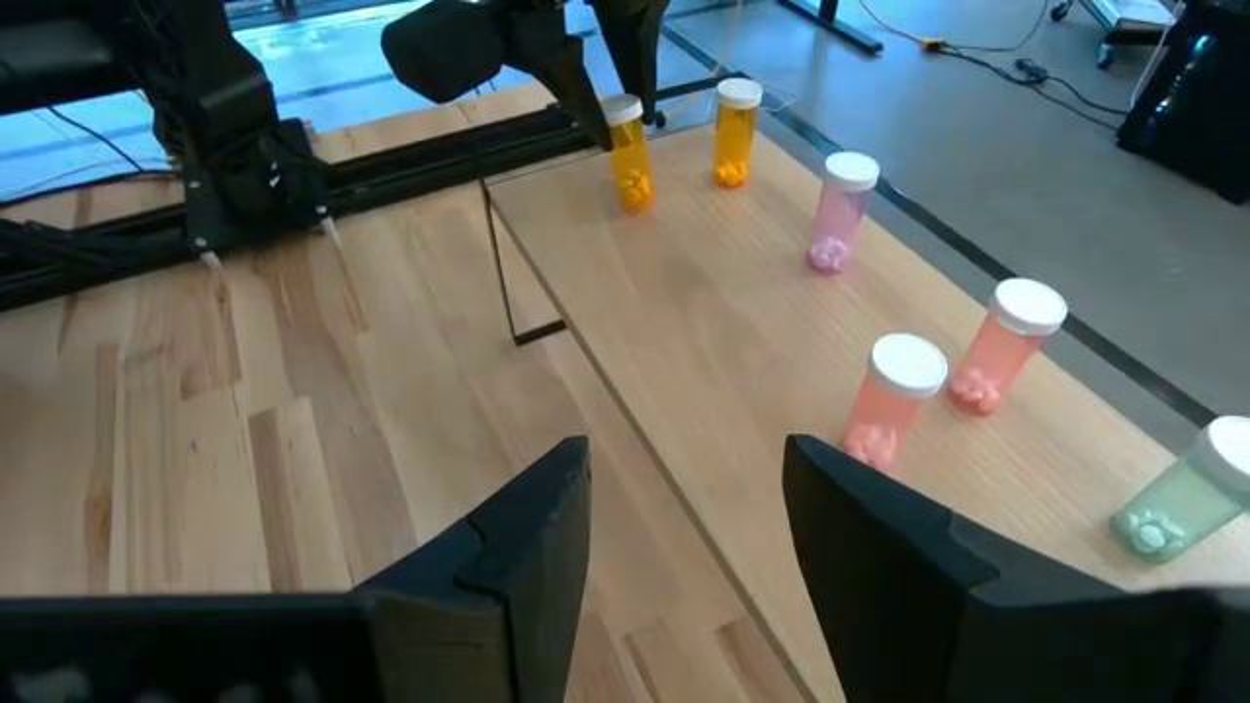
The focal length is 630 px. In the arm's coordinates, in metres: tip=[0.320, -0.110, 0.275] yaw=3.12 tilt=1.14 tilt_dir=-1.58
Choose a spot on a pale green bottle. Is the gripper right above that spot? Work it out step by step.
Pale green bottle: at (1186, 495)
Spot straight below the gripper: below the image
Offset right in the image ≈ 0.180 m
Offset up in the image ≈ 0.057 m
Image right, in the arm's axes = (cos(yaw), sin(yaw)) = (cos(3.12), sin(3.12)) = (-1.000, 0.022)
Image up, in the arm's axes = (-sin(yaw), cos(yaw)) = (-0.022, -1.000)
Move = offset right × image right + offset up × image up = 0.180 × (-1.000, 0.022) + 0.057 × (-0.022, -1.000) = (-0.181, -0.053) m
Target = tip + move = (0.320, -0.110) + (-0.181, -0.053) = (0.139, -0.163) m
Length of the move = √((-0.181)² + (-0.053)²) = 0.189 m
Lined up (within 0.02 m)? 0.189 ≥ 0.02, so no
